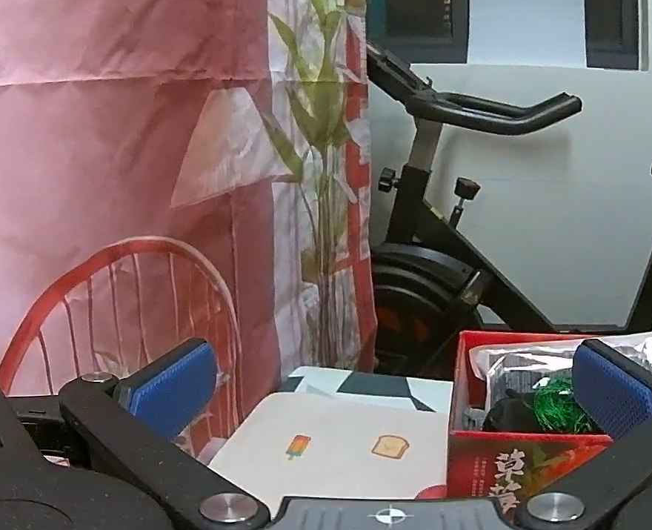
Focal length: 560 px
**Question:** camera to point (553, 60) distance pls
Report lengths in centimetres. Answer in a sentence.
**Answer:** The range from the camera to point (553, 60) is 131.6 cm.

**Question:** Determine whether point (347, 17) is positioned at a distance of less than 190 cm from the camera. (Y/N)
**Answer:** Y.

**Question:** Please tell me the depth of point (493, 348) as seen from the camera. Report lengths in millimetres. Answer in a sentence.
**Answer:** Seen from the camera, point (493, 348) lies at a depth of 667 mm.

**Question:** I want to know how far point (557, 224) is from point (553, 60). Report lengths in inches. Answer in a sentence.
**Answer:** Point (557, 224) and point (553, 60) are 17.6 in apart.

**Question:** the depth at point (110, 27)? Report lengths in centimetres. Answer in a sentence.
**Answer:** The distance from the camera to point (110, 27) is 40.8 cm.

